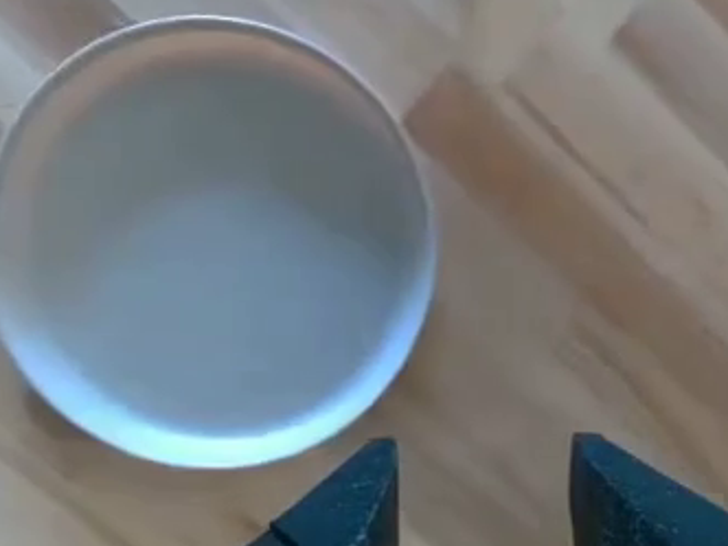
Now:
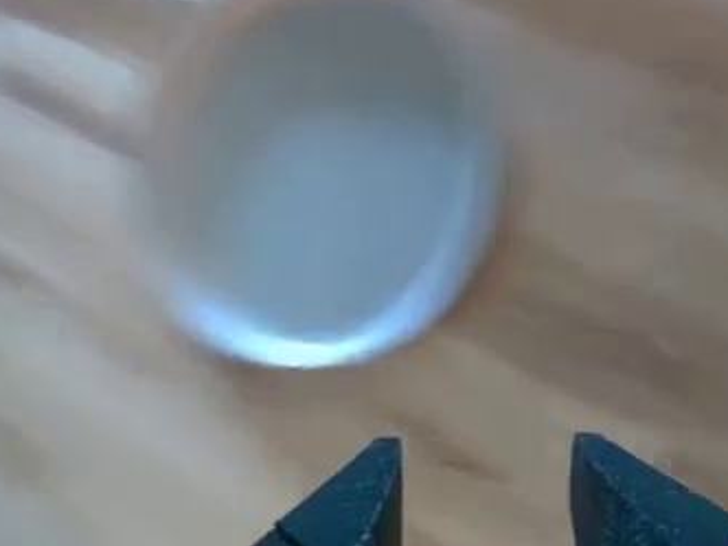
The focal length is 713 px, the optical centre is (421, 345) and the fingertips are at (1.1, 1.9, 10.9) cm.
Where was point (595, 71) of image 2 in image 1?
[522, 255]
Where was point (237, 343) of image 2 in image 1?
[94, 416]
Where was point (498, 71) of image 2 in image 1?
[437, 221]
